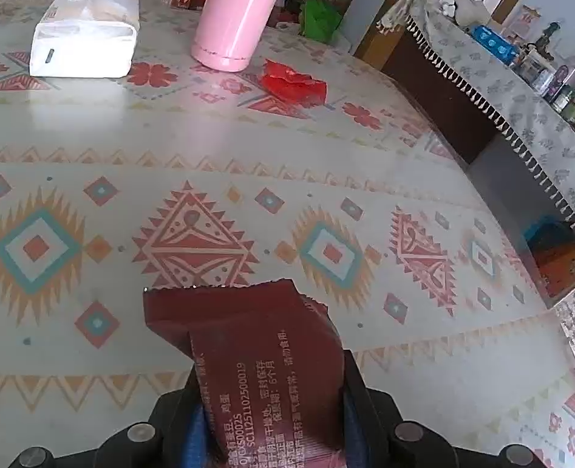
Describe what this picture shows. A gripper is at a dark red wrapper on a tabletop covered in a geometric pattern, with a pink object, a white object and a small bright red item further back.
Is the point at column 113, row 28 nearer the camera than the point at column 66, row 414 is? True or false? False.
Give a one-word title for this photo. Wrapper
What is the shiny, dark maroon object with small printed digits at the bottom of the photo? a wrapper
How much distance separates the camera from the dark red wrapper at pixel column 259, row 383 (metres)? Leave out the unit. 0.092
